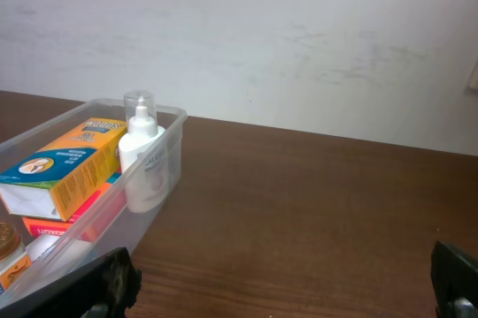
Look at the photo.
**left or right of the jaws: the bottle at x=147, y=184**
Left.

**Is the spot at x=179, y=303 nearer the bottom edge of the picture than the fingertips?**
Yes.

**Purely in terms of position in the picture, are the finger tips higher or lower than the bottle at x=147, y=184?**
Lower.

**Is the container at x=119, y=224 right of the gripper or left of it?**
Left.

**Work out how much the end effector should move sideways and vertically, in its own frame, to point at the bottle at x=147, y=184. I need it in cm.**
Left 13.3 cm, down 8.2 cm.

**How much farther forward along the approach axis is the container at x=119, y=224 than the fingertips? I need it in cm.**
14.1 cm.

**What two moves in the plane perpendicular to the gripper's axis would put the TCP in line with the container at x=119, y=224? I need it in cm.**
Left 13.9 cm, down 9.4 cm.

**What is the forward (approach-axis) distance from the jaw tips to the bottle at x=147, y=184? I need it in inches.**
7.7 in.

